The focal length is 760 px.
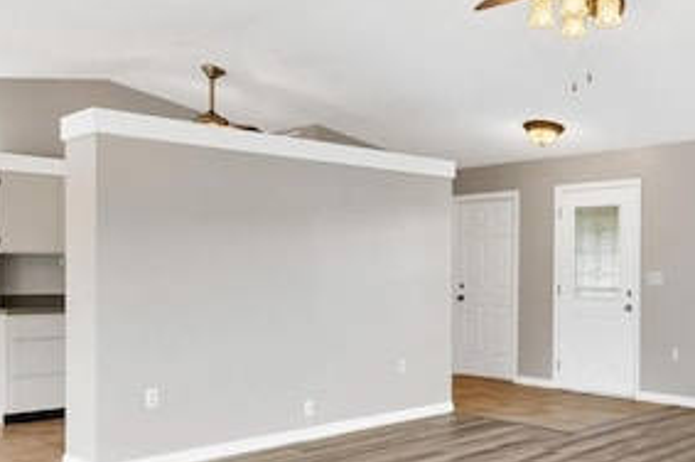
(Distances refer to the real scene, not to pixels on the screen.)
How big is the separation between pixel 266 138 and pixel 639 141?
3.55m

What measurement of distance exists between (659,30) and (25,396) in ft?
18.6

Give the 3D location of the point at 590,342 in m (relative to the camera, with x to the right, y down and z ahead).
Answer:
(2.48, 1.14, 7.45)

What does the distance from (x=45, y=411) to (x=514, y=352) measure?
4.53 m

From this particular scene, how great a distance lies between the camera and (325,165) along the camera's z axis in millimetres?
5976

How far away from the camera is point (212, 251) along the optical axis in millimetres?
5376

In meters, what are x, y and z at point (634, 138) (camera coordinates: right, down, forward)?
(2.70, -0.88, 6.86)

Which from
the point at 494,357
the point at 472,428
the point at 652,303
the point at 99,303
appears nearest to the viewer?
the point at 99,303

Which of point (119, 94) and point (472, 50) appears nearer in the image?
point (472, 50)

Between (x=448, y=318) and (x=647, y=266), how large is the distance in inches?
80.1

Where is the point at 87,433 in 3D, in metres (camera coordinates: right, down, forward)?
(-1.52, 1.23, 4.94)

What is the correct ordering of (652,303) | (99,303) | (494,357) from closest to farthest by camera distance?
(99,303) → (652,303) → (494,357)

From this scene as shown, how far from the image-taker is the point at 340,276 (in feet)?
19.7

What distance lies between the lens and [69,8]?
17.1ft

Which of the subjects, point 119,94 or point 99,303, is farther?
point 119,94

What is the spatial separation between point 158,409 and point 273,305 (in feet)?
3.43

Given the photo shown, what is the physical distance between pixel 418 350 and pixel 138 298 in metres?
2.41

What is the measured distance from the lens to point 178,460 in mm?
5072

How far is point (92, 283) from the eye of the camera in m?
4.91

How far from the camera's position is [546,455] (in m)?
4.92

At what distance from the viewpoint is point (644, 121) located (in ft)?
20.9

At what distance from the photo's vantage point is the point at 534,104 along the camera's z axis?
6.42m

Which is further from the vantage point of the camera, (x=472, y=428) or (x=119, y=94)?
(x=119, y=94)
